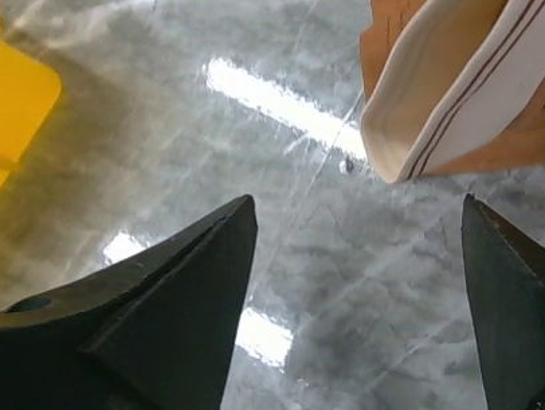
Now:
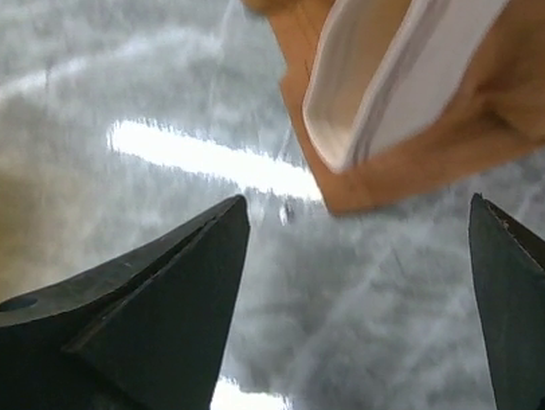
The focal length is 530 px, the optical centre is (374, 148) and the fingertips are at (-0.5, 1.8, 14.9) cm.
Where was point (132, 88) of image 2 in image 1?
[228, 21]
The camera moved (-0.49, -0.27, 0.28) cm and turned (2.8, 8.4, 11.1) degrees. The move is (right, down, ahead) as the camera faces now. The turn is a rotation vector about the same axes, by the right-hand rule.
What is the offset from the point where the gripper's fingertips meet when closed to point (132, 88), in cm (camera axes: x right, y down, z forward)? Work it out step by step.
In image 1: (228, 21)
Lens distortion: small
Without the rotation = (228, 21) rotated by (-2.8, -8.4, -11.1) degrees = (122, 81)
Parallax in x = 122 - 132 = -10 px
Pixels from centre = 122 - 374 = -252 px
Depth = (focal length · move right - pixels from centre · move ahead) / parallax = (530 · (-0.49) - (-252) · 0.28) / (-10) = (-259.7 - (-70.56)) / (-10) = -189.14 / (-10) = 18.9 cm
Right of the camera = (x - centre x) · depth / focal length = (132 - 374) · 18.9 / 530 = -8.6 cm
Down from the camera = (y - centre y) · depth / focal length = (88 - 148) · 18.9 / 530 = -2.1 cm
From the fingertips = (right, down, depth) - fingertips = (-8.6, -2.1, 18.9) - (-0.5, 1.8, 14.9) = (-8.1, -3.9, 4.0) cm
Between the fingers? no
